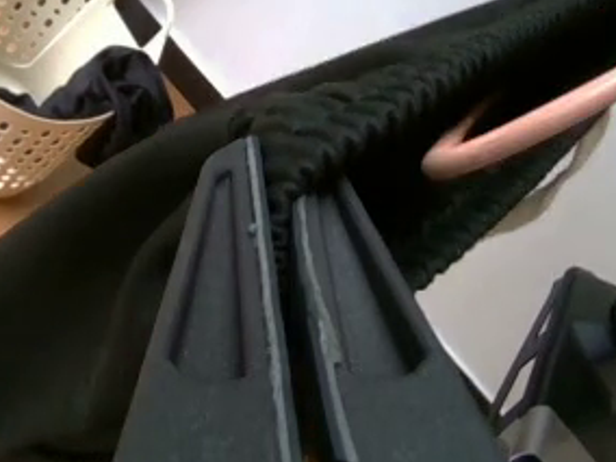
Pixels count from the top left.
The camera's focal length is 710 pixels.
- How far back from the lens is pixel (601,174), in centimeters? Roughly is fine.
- Estimated at 150 centimeters.
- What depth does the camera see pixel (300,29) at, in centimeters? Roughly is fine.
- Its depth is about 160 centimeters.
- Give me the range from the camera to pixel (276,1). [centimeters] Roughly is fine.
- Looks like 159 centimeters.
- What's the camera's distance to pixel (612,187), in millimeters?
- That's 1514 millimeters.
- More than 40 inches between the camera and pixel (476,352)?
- yes
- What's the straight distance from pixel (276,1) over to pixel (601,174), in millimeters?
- ~783 millimeters
